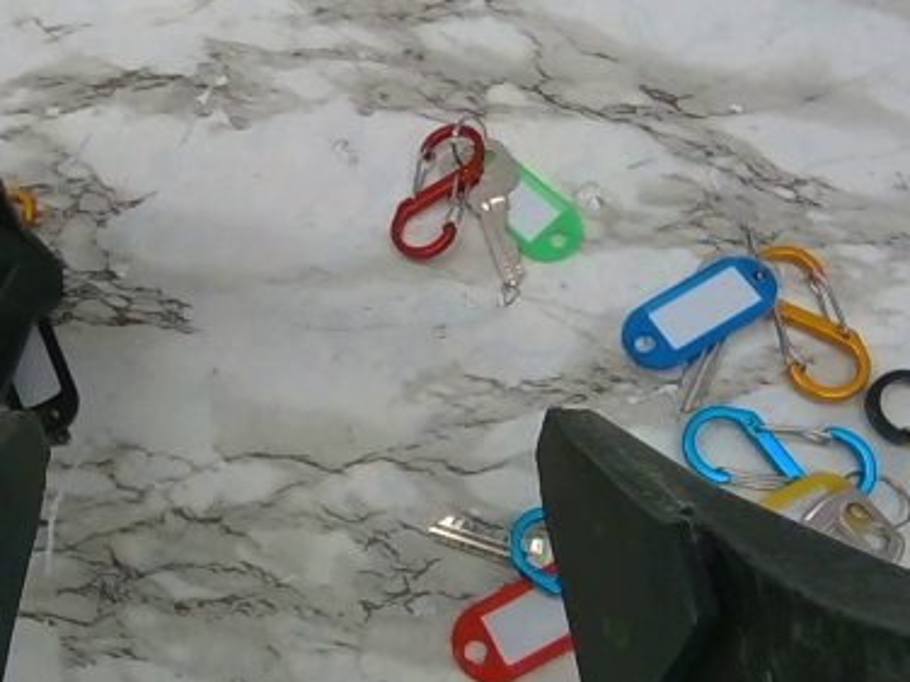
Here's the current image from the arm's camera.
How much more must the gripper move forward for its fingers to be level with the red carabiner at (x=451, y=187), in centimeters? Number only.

15.1

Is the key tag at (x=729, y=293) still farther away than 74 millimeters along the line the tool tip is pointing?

Yes.

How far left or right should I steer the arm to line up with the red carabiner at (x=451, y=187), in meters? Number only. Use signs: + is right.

0.048

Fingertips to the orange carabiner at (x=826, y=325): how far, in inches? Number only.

7.9

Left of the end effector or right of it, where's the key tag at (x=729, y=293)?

right

